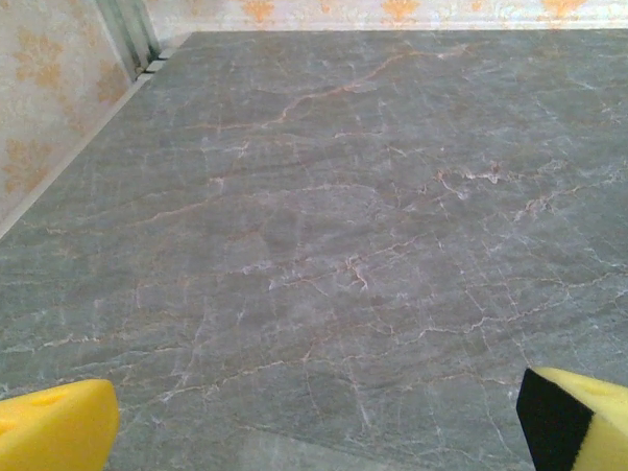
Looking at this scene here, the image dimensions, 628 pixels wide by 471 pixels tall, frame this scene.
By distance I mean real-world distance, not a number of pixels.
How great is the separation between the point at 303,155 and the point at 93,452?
0.23 metres

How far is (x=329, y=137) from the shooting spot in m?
0.30

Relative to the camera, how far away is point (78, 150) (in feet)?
1.05

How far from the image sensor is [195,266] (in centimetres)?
22.8

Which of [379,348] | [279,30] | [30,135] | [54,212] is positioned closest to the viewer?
[379,348]

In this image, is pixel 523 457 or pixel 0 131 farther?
pixel 0 131

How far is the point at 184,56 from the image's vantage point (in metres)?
0.41

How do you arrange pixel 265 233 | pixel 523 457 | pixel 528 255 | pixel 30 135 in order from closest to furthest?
pixel 523 457, pixel 528 255, pixel 265 233, pixel 30 135

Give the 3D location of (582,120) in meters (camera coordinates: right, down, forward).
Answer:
(0.187, -0.080, 0.284)

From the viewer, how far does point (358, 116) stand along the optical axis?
12.26 inches

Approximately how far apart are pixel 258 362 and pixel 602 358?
14.9 cm

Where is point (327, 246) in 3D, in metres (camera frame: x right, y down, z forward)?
(0.007, 0.006, 0.228)

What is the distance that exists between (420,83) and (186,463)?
31.0 centimetres

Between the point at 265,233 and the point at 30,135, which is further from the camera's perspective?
the point at 30,135

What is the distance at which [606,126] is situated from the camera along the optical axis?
0.906ft

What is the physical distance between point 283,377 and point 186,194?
144mm

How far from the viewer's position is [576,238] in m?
0.22

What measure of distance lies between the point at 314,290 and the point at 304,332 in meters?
0.02

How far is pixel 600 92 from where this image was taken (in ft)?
1.00

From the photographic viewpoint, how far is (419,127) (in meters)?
0.29

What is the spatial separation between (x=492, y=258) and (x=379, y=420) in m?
0.10

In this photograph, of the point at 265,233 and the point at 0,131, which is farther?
the point at 0,131

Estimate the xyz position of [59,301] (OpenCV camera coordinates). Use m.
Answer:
(-0.138, 0.036, 0.220)
